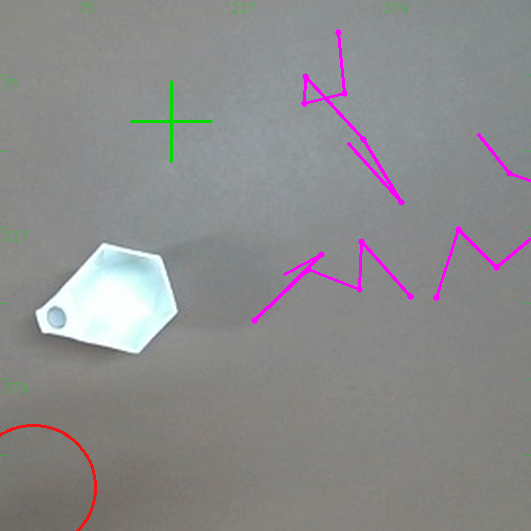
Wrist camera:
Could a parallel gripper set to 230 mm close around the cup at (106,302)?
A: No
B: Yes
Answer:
B
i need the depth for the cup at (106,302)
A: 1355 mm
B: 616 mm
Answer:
B
